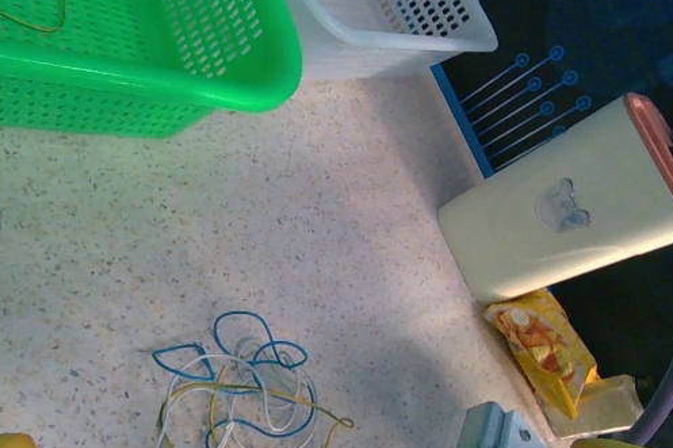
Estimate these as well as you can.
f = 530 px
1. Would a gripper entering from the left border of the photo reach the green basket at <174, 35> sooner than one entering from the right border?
yes
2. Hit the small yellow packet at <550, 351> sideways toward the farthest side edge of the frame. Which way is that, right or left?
left
